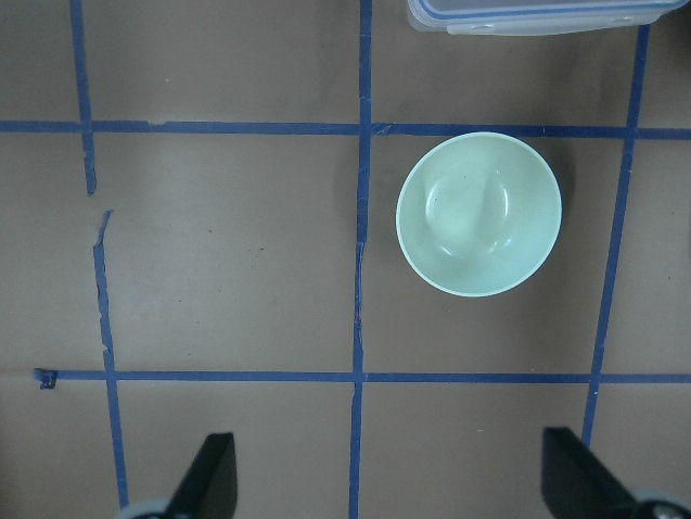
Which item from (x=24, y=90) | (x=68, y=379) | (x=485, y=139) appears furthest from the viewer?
(x=68, y=379)

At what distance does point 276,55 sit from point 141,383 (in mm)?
339

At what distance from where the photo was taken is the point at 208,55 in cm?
43.3

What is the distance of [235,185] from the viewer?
459 millimetres

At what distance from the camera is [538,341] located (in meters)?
0.493

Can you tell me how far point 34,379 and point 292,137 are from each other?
0.354 metres

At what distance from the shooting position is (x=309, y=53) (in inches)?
17.02

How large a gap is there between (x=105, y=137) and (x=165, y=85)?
2.83 inches

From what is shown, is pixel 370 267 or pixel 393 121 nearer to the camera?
pixel 393 121

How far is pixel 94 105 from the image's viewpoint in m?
0.444

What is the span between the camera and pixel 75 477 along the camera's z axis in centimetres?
53.0

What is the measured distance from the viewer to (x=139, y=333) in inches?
19.43

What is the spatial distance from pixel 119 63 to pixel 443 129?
0.941ft

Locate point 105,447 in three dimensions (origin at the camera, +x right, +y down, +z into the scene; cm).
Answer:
(-24.8, 19.5, 52.2)

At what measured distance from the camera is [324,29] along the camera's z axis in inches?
16.85

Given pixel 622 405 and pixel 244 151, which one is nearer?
pixel 244 151

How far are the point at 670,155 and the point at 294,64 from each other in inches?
13.61

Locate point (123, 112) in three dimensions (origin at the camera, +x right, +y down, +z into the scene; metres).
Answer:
(-0.196, -0.129, 0.445)

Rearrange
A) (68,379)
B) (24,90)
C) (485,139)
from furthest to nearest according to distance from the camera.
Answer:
(68,379), (24,90), (485,139)

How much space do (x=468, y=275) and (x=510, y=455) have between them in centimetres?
21.5

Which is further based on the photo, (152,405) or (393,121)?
(152,405)

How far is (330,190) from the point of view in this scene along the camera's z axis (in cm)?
46.0

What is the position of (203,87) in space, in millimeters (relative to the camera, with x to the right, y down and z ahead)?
(-123, -150, 439)
